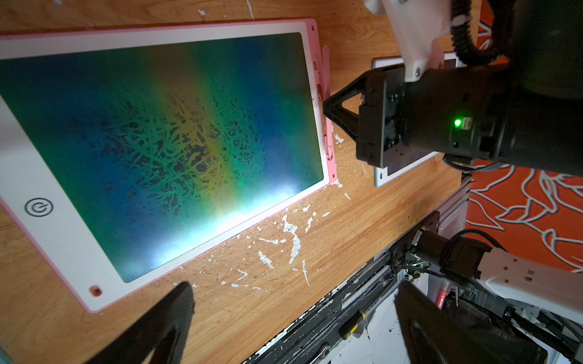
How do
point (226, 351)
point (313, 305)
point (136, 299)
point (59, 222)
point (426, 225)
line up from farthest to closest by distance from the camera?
1. point (426, 225)
2. point (313, 305)
3. point (226, 351)
4. point (136, 299)
5. point (59, 222)

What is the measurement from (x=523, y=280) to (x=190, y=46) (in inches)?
20.79

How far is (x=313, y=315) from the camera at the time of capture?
1.121ft

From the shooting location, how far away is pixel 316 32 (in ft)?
0.773

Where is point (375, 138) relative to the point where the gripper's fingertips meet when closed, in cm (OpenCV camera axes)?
(6.6, -8.0, 7.1)

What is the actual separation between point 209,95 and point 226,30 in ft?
0.188

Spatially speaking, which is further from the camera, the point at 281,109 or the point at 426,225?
the point at 426,225

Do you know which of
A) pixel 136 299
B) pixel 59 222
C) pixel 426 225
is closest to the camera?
pixel 59 222

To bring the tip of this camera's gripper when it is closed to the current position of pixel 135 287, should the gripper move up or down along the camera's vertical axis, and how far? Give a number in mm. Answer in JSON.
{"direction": "down", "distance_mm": 43}

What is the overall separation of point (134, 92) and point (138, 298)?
173 millimetres

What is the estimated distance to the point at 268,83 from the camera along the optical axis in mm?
216

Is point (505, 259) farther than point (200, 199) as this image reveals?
Yes

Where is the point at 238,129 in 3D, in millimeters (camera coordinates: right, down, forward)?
(-56, -45, 208)

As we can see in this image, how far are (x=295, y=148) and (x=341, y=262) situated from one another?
8.34 inches

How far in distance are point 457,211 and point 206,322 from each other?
0.693 meters

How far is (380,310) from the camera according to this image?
460mm

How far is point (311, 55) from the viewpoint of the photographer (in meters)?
0.238

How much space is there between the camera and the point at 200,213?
0.203 meters

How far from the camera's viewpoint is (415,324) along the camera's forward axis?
7.8 centimetres

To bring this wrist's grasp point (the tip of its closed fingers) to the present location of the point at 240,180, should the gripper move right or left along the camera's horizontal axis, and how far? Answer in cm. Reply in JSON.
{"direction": "left", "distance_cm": 5.7}

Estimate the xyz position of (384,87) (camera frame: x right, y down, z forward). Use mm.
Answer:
(67, -62, 149)

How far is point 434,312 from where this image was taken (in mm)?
72

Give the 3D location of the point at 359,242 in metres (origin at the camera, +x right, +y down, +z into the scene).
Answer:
(0.118, 0.109, 0.366)

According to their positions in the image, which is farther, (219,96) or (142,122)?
(219,96)

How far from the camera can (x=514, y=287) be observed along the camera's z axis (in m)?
0.313

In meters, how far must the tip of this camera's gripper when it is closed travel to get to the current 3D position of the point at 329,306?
0.317

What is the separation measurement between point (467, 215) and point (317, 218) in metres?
0.639
